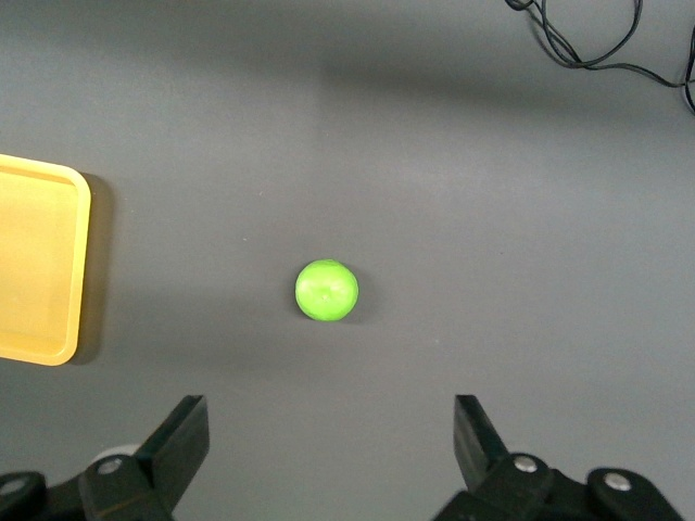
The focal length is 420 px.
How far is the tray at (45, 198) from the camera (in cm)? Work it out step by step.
True size ≈ 26.3 cm
Opposite edges: (45, 163), (45, 364)
Size in the image = 364 − 163 = 201 px
Depth = focal length × true size / size in the image = 420 × 26.3 / 201 = 55.0 cm
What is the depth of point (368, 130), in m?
0.54
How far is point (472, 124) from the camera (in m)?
0.53
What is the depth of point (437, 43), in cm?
51.9
